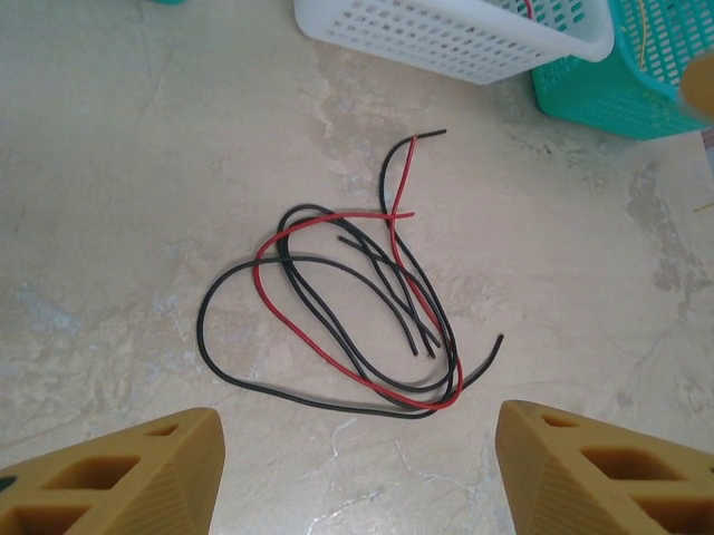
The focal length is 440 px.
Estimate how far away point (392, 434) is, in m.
0.288
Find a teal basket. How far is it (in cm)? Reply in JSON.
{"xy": [623, 95], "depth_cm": 38.4}
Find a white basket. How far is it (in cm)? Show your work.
Location: (476, 41)
Endpoints: (333, 42), (613, 42)
Apparent span = 613 - 333 = 280 px
Physical span ≈ 21.4 cm
Depth = focal length × physical span / apparent span = 440 × 21.4 / 280 = 33.6 cm
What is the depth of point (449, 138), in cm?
37.7
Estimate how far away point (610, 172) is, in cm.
49.0
